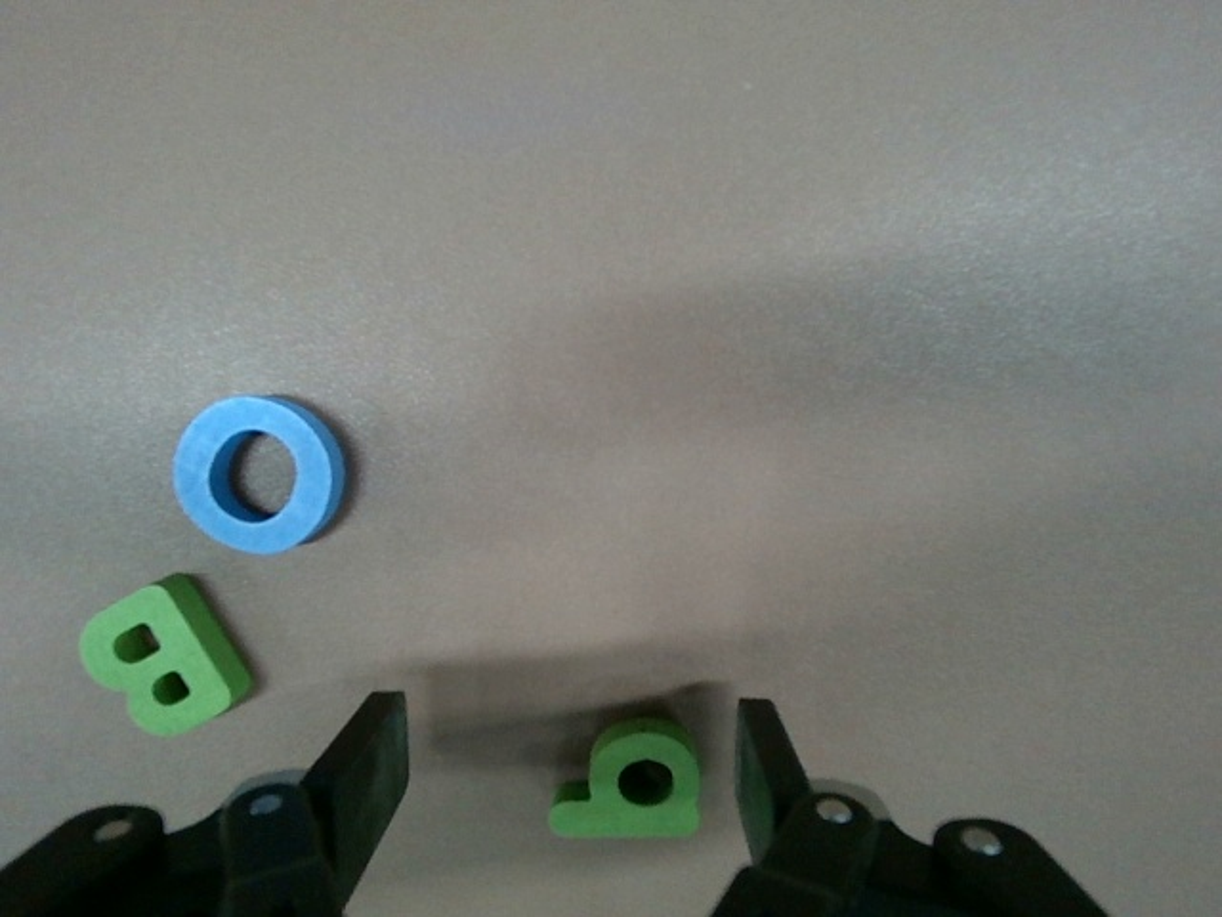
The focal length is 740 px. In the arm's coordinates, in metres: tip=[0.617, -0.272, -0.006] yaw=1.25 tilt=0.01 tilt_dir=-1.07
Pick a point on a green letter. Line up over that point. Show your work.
Green letter: at (634, 780)
Where the gripper would land: (570, 746)
Offset right in the image ≈ 0.014 m
Offset up in the image ≈ -0.007 m
Image right, in the arm's axes = (cos(yaw), sin(yaw)) = (cos(1.25), sin(1.25)) = (0.315, 0.949)
Image up, in the arm's axes = (-sin(yaw), cos(yaw)) = (-0.949, 0.315)
Move = offset right · image right + offset up · image up = 0.014 · (0.315, 0.949) + (-0.007) · (-0.949, 0.315) = (0.011, 0.011) m
New position = tip + move = (0.617, -0.272) + (0.011, 0.011) = (0.628, -0.261) m
Length of the move = √(0.011² + 0.011²) = 0.016 m
Already lined up (within 0.02 m)? 0.016 < 0.02, so yes
